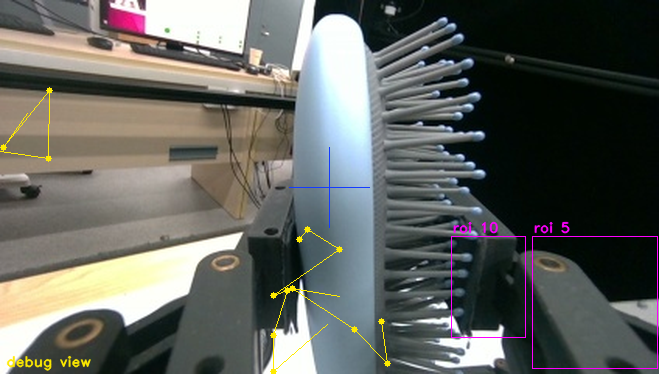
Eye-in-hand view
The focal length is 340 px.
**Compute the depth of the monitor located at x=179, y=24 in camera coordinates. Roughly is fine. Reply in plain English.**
Maybe 149 cm.

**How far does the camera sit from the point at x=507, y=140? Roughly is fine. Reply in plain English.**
I'd say 108 cm.

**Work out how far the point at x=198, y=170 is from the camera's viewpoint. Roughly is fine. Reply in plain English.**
203 cm, roughly.

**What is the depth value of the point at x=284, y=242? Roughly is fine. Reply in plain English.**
That's 8 cm.

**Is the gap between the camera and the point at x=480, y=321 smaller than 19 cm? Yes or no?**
yes

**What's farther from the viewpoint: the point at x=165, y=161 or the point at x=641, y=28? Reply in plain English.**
My answer is the point at x=165, y=161.

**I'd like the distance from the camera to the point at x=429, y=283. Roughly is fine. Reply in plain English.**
Approximately 8 cm.

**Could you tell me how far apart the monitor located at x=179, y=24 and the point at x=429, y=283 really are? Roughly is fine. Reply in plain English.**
About 173 cm apart.

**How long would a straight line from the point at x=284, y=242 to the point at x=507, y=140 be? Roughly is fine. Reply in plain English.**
approx 117 cm

